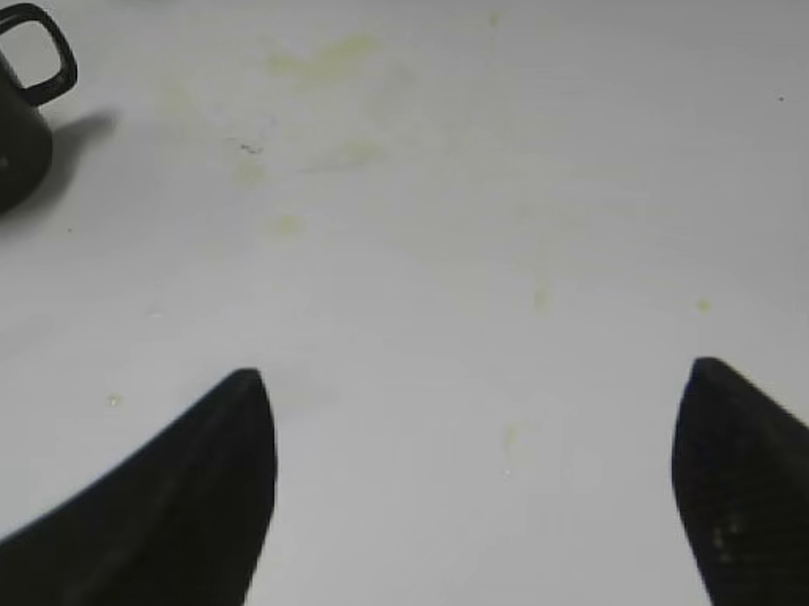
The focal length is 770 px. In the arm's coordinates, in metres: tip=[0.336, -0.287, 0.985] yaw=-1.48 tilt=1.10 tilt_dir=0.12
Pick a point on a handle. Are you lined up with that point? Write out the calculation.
Handle: pixel (8, 16)
Spot straight below the gripper: below the image
Error right in the image: about -0.234 m
Error up in the image: about 0.284 m
Image right, in the arm's axes = (cos(yaw), sin(yaw)) = (cos(-1.48), sin(-1.48)) = (0.091, -0.996)
Image up, in the arm's axes = (-sin(yaw), cos(yaw)) = (0.996, 0.091)
Move = error right * image right + error up * image up = -0.234 * (0.091, -0.996) + 0.284 * (0.996, 0.091) = (0.262, 0.259) m
New position = tip + move = (0.336, -0.287) + (0.262, 0.259) = (0.598, -0.028) m
Distance to move = sqrt(0.262^2 + 0.259^2) = 0.368 m
Lined up (within 0.02 m)? 0.368 >= 0.02, so no
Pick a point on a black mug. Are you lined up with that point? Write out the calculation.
Black mug: pixel (16, 141)
Spot straight below the gripper: below the image
Error right in the image: about -0.236 m
Error up in the image: about 0.240 m
Image right, in the arm's axes = (cos(yaw), sin(yaw)) = (cos(-1.48), sin(-1.48)) = (0.091, -0.996)
Image up, in the arm's axes = (-sin(yaw), cos(yaw)) = (0.996, 0.091)
Move = error right * image right + error up * image up = -0.236 * (0.091, -0.996) + 0.240 * (0.996, 0.091) = (0.218, 0.257) m
New position = tip + move = (0.336, -0.287) + (0.218, 0.257) = (0.554, -0.030) m
Distance to move = sqrt(0.218^2 + 0.257^2) = 0.337 m
Lined up (within 0.02 m)? 0.337 >= 0.02, so no
